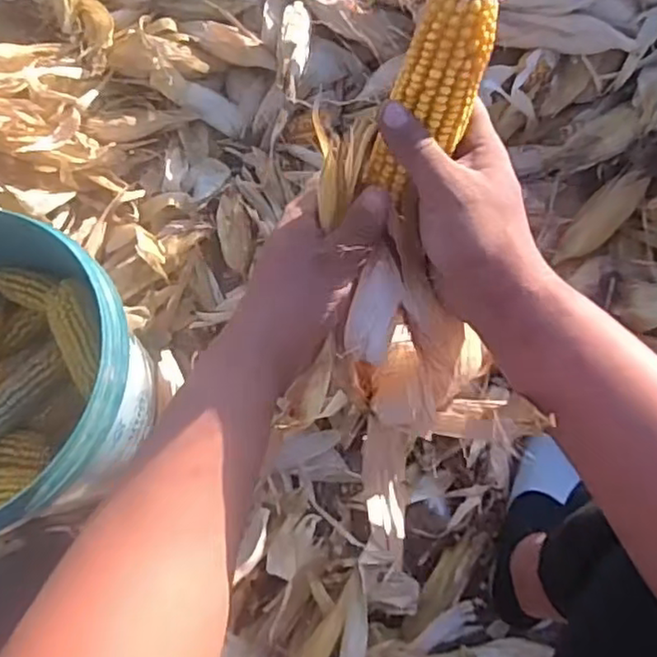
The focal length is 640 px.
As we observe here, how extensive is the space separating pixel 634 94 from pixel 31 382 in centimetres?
88.5

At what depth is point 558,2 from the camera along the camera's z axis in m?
0.866

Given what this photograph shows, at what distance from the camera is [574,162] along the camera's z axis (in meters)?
0.886

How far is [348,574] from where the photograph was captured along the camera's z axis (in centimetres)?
83.8

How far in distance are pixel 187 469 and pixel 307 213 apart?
0.164 m

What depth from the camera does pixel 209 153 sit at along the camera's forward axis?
106.3cm

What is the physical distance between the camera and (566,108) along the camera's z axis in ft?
2.952

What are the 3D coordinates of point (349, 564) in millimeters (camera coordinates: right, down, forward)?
(24, 276, 842)

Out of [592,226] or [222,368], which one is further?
[592,226]

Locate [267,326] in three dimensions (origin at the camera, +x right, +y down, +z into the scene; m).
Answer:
(-0.038, -0.004, 0.394)

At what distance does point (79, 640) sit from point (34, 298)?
54.8 cm

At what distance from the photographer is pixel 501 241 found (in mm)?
347

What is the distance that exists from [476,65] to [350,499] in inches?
24.52

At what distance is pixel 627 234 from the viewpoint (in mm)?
914

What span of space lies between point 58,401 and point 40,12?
76.9 centimetres

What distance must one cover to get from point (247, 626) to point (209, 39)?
0.869m

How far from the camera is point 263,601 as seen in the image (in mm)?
841

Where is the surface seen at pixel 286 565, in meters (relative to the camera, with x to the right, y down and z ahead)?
(-0.054, 0.280, 0.846)

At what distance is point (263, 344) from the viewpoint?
39.4 cm
